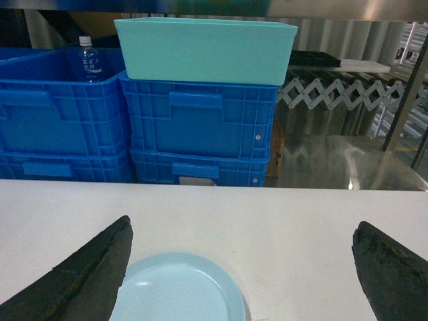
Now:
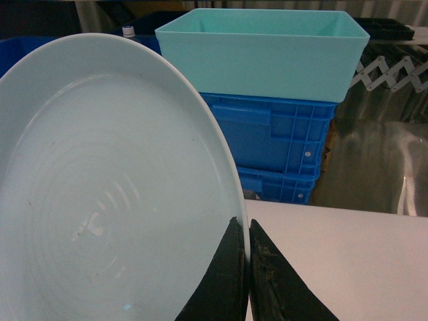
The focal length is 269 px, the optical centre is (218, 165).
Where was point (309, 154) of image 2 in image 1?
[259, 137]
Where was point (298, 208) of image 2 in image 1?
[254, 189]
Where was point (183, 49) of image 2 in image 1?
[140, 38]
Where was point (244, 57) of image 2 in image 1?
[195, 45]
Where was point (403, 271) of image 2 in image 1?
[348, 229]
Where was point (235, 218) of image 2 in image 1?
on the gripper
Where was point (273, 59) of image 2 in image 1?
[220, 46]
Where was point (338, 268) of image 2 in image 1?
[293, 232]
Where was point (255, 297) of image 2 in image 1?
on the gripper
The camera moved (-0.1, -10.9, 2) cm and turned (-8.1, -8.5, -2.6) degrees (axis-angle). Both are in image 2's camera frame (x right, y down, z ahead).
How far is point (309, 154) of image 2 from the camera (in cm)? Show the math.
Same point in image 1: (259, 137)
Lens distortion: small
Corrected for the turn = (259, 137) rotated by (8.1, 8.5, 2.6) degrees = (305, 99)
Parallax in y = 99 − 154 = -55 px
Pixels from centre = 99 − 165 = -66 px
Depth = (focal length × move down − pixels from centre × move ahead) / parallax = (269 × (-10.9) − (-66) × 2) / (-55) = (-2932.1 − (-132)) / (-55) = -2800.1 / (-55) = 50.9 cm
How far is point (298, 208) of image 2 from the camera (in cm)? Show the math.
Same point in image 1: (254, 189)
Lens distortion: small
Corrected for the turn = (254, 189) rotated by (8.1, 8.5, 2.6) degrees = (295, 154)
Parallax in y = 154 − 208 = -54 px
Pixels from centre = 154 − 165 = -11 px
Depth = (focal length × move down − pixels from centre × move ahead) / parallax = (269 × (-10.9) − (-11) × 2) / (-54) = (-2932.1 − (-22)) / (-54) = -2910.1 / (-54) = 53.9 cm
